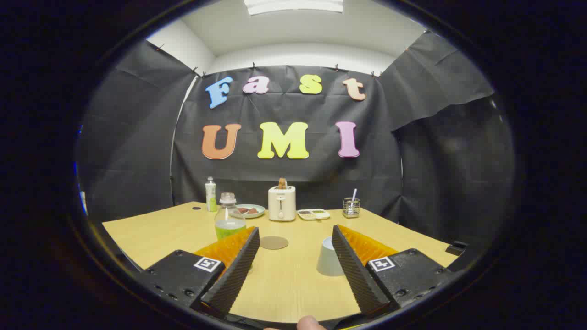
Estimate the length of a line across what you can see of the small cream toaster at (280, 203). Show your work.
Physical size ≈ 12.7 cm
Edges: (267, 204), (295, 203)
Size in pixels = sqrt((295 - 267)^2 + (204 - 203)^2) = 28 px
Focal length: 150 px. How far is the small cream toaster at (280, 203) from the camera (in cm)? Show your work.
Distance = focal length * physical size / size in pixels = 150 * 12.7 / 28 = 68.0 cm
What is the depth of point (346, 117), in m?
0.991
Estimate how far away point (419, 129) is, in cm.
67.5
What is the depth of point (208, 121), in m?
0.936
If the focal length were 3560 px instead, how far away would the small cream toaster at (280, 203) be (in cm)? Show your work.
Distance = focal length * physical size / size in pixels = 3560 * 12.7 / 28 = 1614.7 cm
